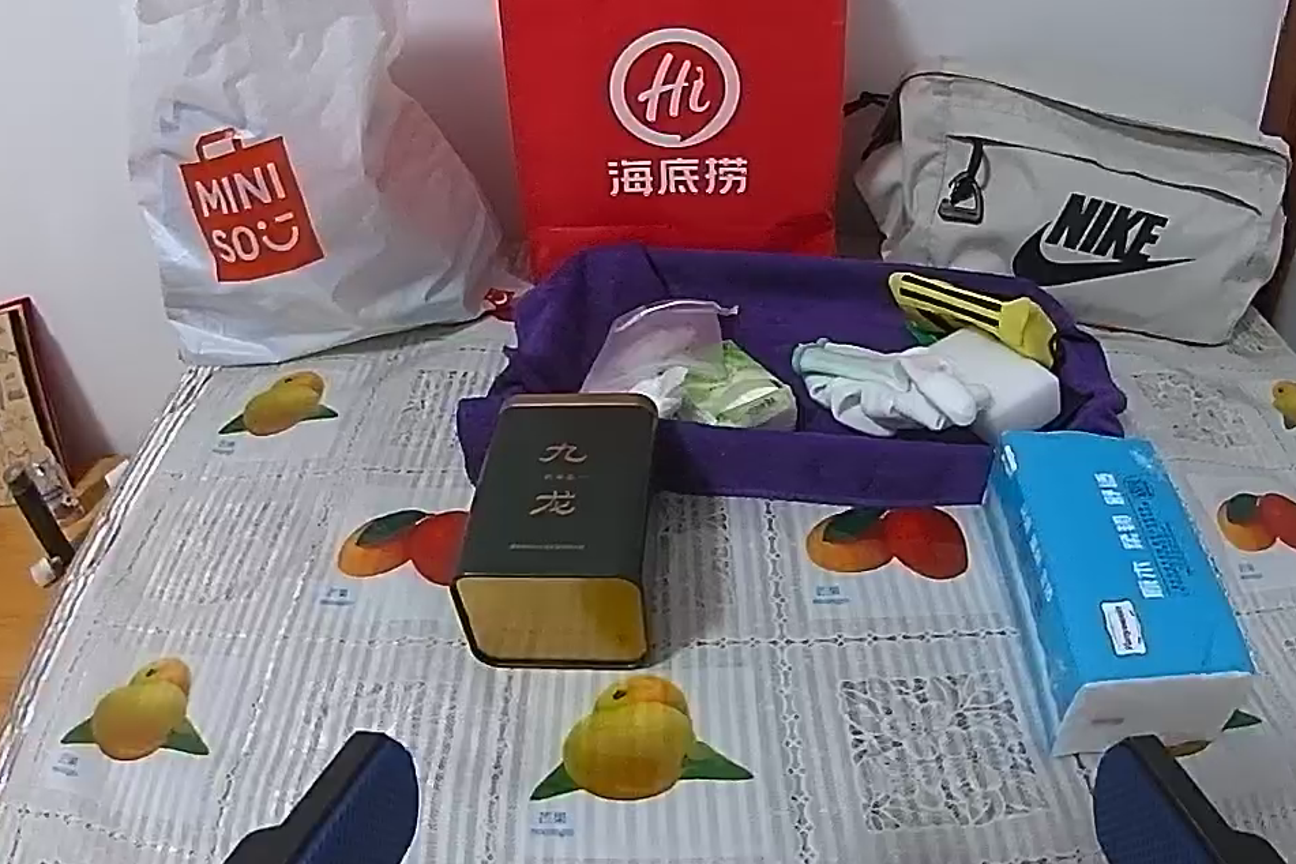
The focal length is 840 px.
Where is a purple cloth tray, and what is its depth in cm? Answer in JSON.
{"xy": [826, 466], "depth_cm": 43.2}
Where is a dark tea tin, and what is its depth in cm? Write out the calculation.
Position in the image: (560, 548)
Endpoints: (466, 527), (646, 534)
Span in pixels = √((646 − 466)² + (534 − 527)²) = 180 px
Actual span ≈ 7.7 cm
Depth = focal length × actual span / span in pixels = 840 × 7.7 / 180 = 35.9 cm
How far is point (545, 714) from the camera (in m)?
0.342
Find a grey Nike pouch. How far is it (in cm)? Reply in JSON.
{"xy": [1085, 207], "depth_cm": 54.7}
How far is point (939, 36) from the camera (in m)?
0.609
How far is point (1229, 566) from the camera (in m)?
0.418
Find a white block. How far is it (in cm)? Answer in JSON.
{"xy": [1010, 378], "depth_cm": 46.2}
